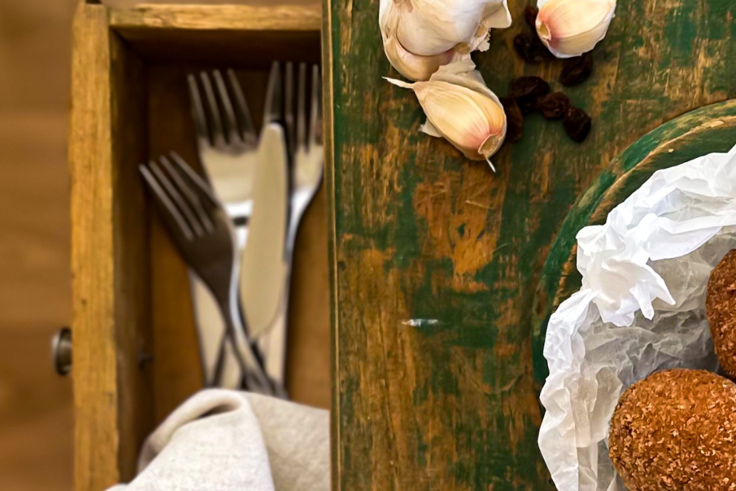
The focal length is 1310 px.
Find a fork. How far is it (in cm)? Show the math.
Pixel: (303, 176)
Edge pixels: (279, 381), (303, 65)
Apparent size = sqrt((303 - 279)**2 + (381 - 65)**2) = 317 px
Actual size ~ 15.0 cm
Depth = focal length * actual size / apparent size = 1310 * 15.0 / 317 = 62.0 cm
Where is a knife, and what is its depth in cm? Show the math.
Pixel: (268, 251)
Edge pixels: (271, 123), (276, 385)
Apparent size = sqrt((276 - 271)**2 + (385 - 123)**2) = 262 px
Actual size ~ 12.3 cm
Depth = focal length * actual size / apparent size = 1310 * 12.3 / 262 = 61.5 cm
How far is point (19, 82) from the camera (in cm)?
72.7
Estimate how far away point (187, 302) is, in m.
0.639
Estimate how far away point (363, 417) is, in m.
0.512
